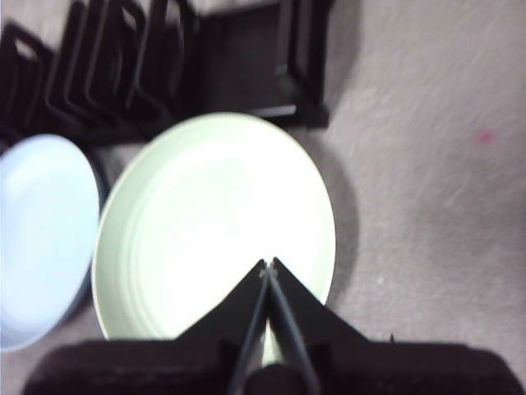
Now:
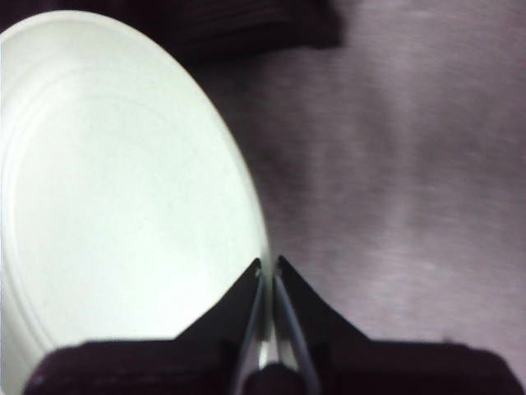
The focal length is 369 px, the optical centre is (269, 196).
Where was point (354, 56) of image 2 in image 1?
[335, 134]
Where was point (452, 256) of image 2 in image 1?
[398, 273]
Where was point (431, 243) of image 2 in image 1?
[383, 263]
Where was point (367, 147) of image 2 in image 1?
[341, 194]
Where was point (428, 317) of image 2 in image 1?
[380, 321]
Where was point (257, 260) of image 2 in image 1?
on the gripper
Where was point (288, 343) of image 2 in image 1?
on the gripper
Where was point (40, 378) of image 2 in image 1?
on the gripper
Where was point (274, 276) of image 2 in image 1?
on the gripper
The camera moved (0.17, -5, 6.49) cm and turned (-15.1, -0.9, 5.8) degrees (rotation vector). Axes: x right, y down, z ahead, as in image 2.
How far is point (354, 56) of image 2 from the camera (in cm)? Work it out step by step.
Same point in image 1: (335, 134)
Lens distortion: small
With the camera's turn undone = (335, 134) rotated by (15.1, 0.9, -5.8) degrees = (335, 19)
Shift in y = 19 - 56 = -37 px
Pixels from centre = 19 - 196 = -177 px
Depth = (focal length * move down - pixels from centre * move ahead) / shift = (369 * (-5) - (-177) * 6.49) / (-37) = (-1845 - (-1148.73)) / (-37) = -696.27 / (-37) = 18.8 cm
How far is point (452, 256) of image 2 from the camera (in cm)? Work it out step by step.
Same point in image 1: (398, 273)
Lens distortion: small
With the camera's turn undone = (398, 273) rotated by (15.1, 0.9, -5.8) degrees = (405, 161)
Shift in y = 161 - 256 = -95 px
Pixels from centre = 161 - 196 = -35 px
Depth = (focal length * move down - pixels from centre * move ahead) / shift = (369 * (-5) - (-35) * 6.49) / (-95) = (-1845 - (-227.15)) / (-95) = -1617.85 / (-95) = 17.0 cm
